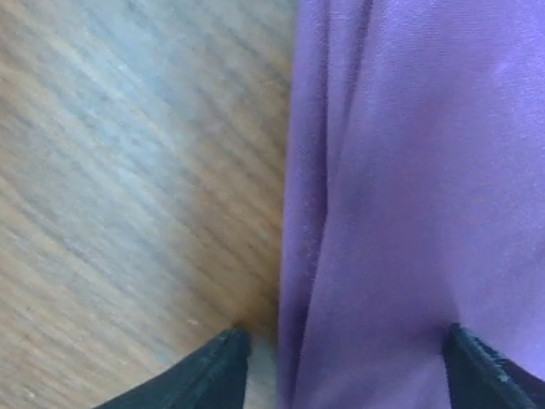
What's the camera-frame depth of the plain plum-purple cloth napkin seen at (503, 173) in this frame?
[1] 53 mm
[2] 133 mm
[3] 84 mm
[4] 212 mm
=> 2
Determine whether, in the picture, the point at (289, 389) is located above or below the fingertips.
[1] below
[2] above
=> 1
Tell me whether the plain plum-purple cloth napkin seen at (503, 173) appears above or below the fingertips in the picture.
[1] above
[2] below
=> 1
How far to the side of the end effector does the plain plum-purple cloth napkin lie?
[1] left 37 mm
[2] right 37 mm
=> 2
